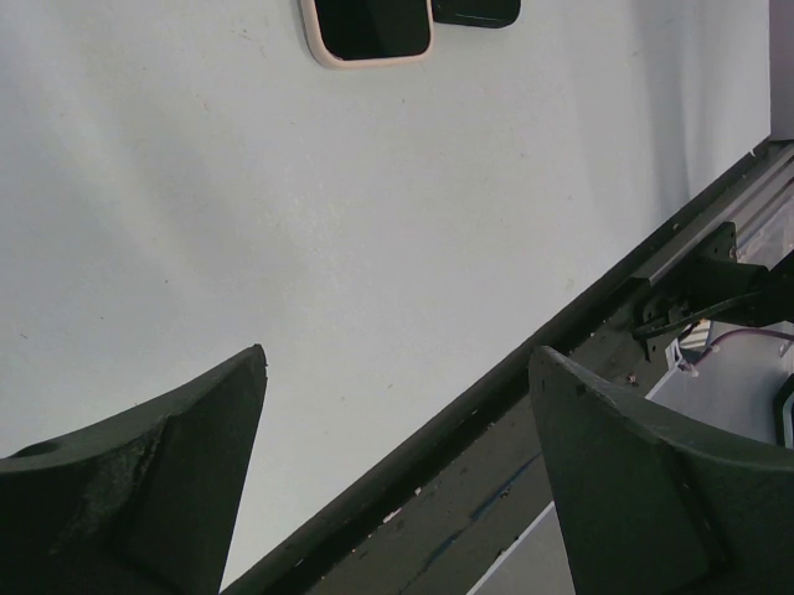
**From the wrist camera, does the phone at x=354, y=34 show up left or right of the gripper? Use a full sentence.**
For alignment with the phone at x=354, y=34, the direction of travel is left.

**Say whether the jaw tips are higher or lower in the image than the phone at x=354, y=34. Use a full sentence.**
In the image, the jaw tips appear lower than the phone at x=354, y=34.

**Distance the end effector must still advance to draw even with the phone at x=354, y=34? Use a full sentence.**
The phone at x=354, y=34 lies ahead of the gripper tips, along the gripper axis, by 7.3 inches.

